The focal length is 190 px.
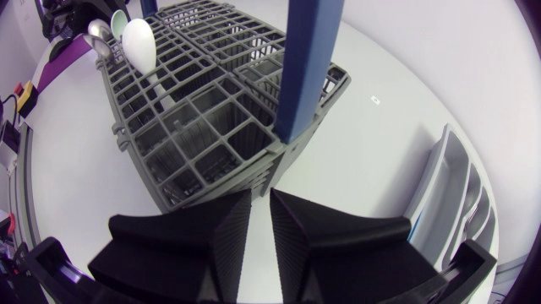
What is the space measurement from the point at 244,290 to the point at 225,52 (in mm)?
211

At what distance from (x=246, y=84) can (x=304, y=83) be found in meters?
0.054

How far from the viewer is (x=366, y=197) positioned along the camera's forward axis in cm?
20.7

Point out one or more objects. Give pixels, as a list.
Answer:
- basket [194,127]

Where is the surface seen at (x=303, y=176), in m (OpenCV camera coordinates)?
(0.047, 0.039, 0.214)

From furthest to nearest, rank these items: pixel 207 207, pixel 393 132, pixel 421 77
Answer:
pixel 421 77 → pixel 393 132 → pixel 207 207

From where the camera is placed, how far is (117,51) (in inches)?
4.71

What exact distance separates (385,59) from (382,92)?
0.162 m

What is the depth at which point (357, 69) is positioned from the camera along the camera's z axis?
340 millimetres

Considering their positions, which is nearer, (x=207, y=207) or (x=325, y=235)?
(x=325, y=235)

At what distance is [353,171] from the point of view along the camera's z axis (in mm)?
224

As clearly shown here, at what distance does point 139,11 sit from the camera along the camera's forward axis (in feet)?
1.428

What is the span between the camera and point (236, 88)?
11.0cm

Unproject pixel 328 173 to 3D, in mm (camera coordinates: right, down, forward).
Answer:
(79, 37, 219)

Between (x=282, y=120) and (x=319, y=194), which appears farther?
(x=319, y=194)

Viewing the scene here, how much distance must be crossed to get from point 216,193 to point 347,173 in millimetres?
191

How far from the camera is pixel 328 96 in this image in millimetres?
113

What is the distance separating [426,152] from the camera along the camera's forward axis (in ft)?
0.840
